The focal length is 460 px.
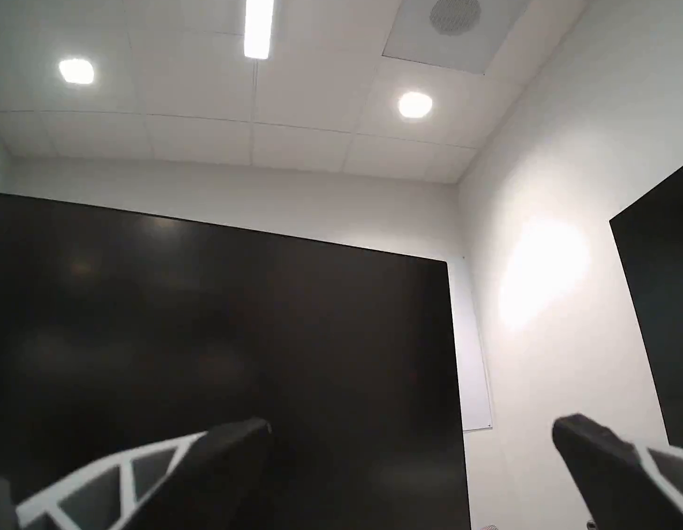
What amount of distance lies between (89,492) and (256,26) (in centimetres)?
231.5

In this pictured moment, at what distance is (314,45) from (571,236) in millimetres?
1590

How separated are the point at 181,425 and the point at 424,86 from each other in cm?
258.0

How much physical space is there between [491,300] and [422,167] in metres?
1.102

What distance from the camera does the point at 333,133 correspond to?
2961 mm

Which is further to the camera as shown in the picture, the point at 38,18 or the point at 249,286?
the point at 38,18

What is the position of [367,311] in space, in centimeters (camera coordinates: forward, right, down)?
(46.0, 2.5, 4.5)

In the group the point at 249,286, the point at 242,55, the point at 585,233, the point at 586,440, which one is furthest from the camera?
the point at 242,55

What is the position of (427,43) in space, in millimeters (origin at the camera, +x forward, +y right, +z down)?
(2303, 419, -1137)

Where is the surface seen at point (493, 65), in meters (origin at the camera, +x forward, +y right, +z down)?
(2.417, 0.808, -1.102)

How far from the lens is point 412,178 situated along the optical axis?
11.195 ft

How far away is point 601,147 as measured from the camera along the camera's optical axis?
1.903 meters

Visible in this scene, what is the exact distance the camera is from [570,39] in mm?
2154

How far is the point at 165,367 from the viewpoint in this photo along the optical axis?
356mm

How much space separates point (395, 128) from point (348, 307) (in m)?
2.656

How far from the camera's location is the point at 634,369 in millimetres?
1651

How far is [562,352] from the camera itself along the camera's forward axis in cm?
211.7

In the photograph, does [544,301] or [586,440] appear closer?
[586,440]

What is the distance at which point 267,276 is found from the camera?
0.423 metres

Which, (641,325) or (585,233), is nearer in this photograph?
(641,325)

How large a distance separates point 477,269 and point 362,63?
1494 mm

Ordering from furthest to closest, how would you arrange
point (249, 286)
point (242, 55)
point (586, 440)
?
point (242, 55) → point (249, 286) → point (586, 440)

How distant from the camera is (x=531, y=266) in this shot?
241.8 cm
